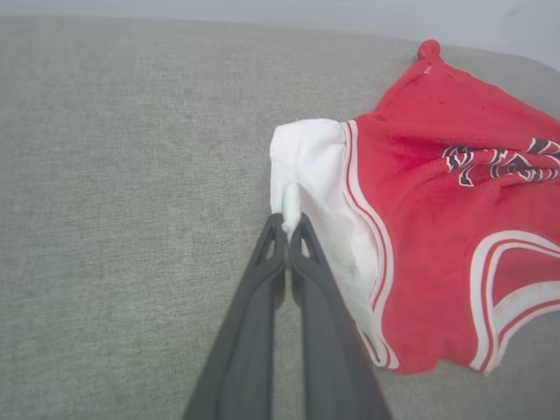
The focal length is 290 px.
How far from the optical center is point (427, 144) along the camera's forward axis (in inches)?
9.30

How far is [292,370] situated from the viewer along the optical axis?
0.15 metres

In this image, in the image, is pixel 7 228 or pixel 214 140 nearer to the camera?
pixel 7 228

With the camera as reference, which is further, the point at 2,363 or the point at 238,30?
the point at 238,30

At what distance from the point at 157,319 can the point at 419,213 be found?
0.618 feet

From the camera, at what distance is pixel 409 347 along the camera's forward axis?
0.537 feet

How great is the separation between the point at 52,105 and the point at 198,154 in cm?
12.1

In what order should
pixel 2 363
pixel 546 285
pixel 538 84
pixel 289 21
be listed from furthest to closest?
pixel 289 21
pixel 538 84
pixel 546 285
pixel 2 363

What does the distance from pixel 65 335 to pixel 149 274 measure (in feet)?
0.15

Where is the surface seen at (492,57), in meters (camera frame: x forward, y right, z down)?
(0.423, 0.345, -0.249)

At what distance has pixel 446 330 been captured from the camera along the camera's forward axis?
16.9 centimetres

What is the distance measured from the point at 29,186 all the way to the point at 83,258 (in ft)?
0.21

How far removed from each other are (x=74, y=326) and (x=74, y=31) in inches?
11.88

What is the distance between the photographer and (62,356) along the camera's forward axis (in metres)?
0.14

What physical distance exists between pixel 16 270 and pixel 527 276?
1.088 ft

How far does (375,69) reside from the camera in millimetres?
324

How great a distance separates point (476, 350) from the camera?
0.548 ft

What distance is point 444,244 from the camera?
0.20 meters

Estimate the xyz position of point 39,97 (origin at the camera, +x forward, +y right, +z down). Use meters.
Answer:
(0.223, -0.187, -0.088)

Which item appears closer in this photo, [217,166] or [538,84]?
[217,166]

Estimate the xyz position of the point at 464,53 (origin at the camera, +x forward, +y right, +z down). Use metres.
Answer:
(0.411, 0.288, -0.244)

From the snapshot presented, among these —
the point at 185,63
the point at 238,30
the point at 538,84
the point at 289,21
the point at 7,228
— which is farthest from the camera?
the point at 289,21

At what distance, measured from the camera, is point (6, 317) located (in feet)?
0.47
